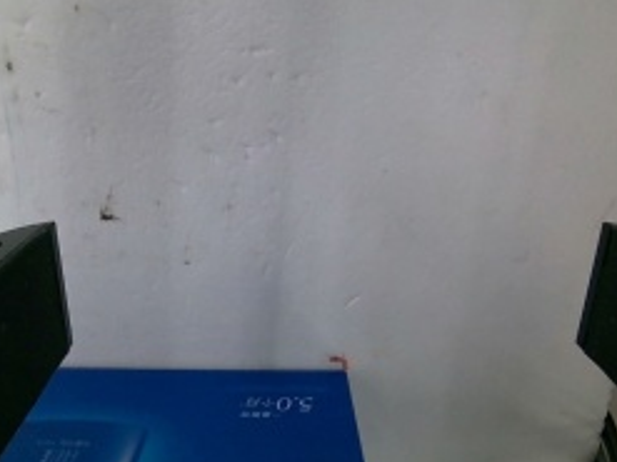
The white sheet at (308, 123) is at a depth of 9.3 inches.
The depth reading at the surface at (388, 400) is 11.0 inches.
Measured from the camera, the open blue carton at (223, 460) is 8.2 inches away.
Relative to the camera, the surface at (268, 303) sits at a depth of 10.2 inches.
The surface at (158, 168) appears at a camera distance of 9.3 inches.
